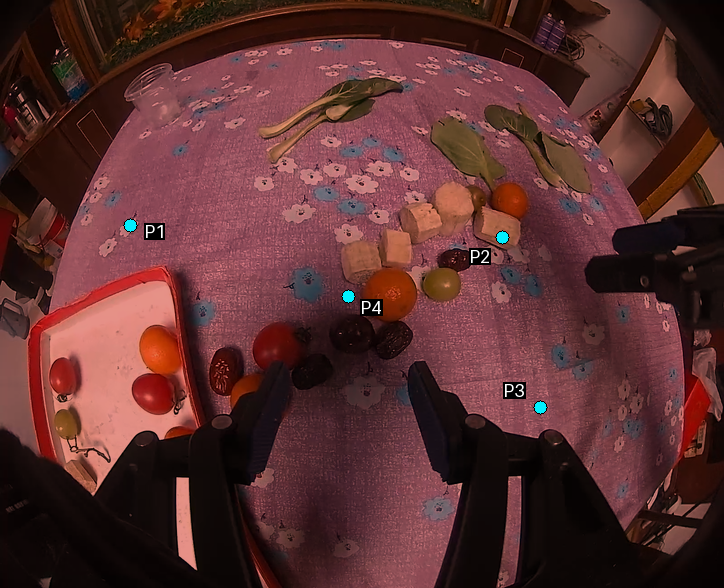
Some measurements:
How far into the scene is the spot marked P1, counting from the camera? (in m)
The depth of the spot marked P1 is 0.224 meters.
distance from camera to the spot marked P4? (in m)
The image puts the spot marked P4 at a depth of 0.201 meters.
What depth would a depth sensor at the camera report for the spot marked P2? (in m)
Measured from the camera, the spot marked P2 is 0.199 meters away.
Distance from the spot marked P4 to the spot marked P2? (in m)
Between the spot marked P2 and the spot marked P4, the distance is 0.135 meters.
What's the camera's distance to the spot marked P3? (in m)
The camera sees the spot marked P3 at a depth of 0.170 meters.
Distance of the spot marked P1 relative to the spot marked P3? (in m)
The straight-line distance between the spot marked P3 and the spot marked P1 is 0.423 meters.
